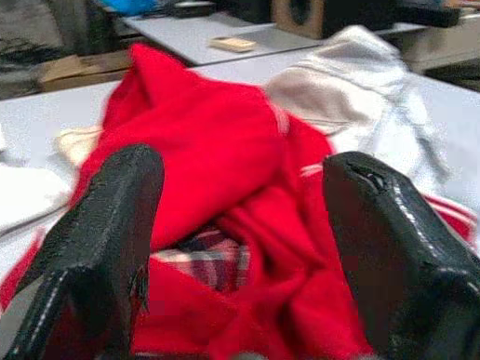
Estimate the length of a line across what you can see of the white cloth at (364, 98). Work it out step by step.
True size ≈ 18.3 cm
Opposite edges: (307, 55), (443, 157)
Apparent size = √((443 − 307)² + (157 − 55)²) = 170 px
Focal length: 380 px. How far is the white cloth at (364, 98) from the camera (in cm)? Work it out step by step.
Distance from the camera = focal length × true size ÷ apparent size = 380 × 18.3 ÷ 170 = 40.9 cm
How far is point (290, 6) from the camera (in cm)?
104.7
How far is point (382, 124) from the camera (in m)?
0.376
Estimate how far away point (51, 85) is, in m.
1.266
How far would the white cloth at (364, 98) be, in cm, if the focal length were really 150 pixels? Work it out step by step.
Distance from the camera = focal length × true size ÷ apparent size = 150 × 18.3 ÷ 170 = 16.1 cm
